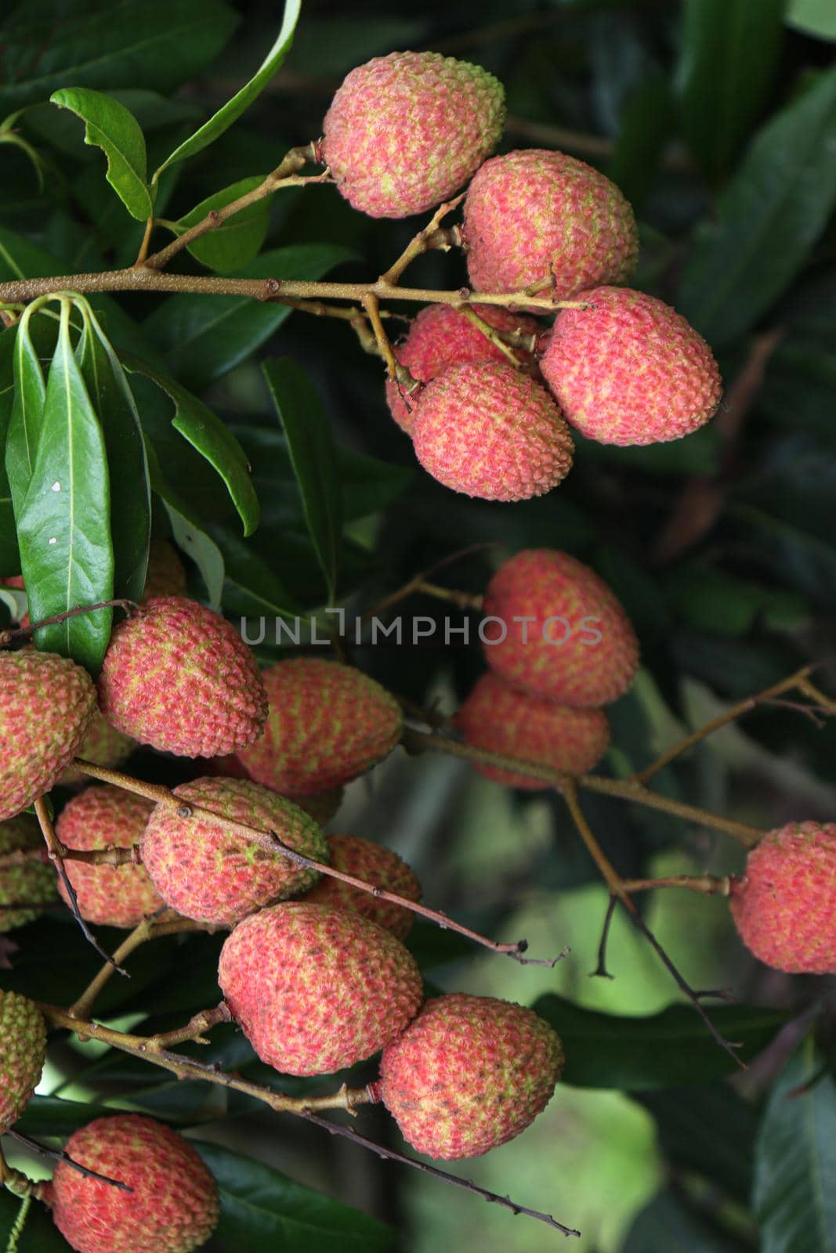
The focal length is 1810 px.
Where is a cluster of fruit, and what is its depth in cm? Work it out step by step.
Pixel: (512, 248)
Opposite edges: (384, 56), (598, 440)
Span in the image = √((598 - 384)² + (440 - 56)²) = 440 px
True span ≈ 7.9 cm
Distance from the camera = focal length × true span / span in the image = 1810 × 7.9 / 440 = 32.5 cm
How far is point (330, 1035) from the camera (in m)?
0.31
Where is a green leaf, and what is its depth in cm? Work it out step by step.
Pixel: (68, 515)
Opposite edges: (63, 302), (70, 655)
Span in the image = √((70 - 63)² + (655 - 302)²) = 353 px
True span ≈ 6.1 cm
Distance from the camera = focal length × true span / span in the image = 1810 × 6.1 / 353 = 31.3 cm
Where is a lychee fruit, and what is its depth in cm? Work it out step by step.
Pixel: (316, 987)
Opposite edges: (218, 966), (416, 1006)
Span in the image = √((416 - 218)² + (1006 - 966)²) = 202 px
True span ≈ 3.5 cm
Distance from the camera = focal length × true span / span in the image = 1810 × 3.5 / 202 = 31.4 cm
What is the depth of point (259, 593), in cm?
37.8
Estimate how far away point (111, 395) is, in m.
0.32
